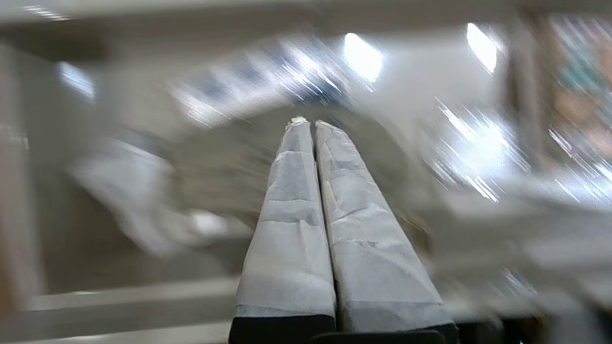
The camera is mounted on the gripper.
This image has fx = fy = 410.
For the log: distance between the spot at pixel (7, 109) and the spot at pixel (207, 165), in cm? 20.2
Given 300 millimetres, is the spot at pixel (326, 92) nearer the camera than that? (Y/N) N.
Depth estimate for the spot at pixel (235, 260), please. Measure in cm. 46.4
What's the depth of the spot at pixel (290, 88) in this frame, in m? 0.521
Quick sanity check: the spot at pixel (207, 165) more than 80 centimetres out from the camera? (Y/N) N.
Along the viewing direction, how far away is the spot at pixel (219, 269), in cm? 44.2
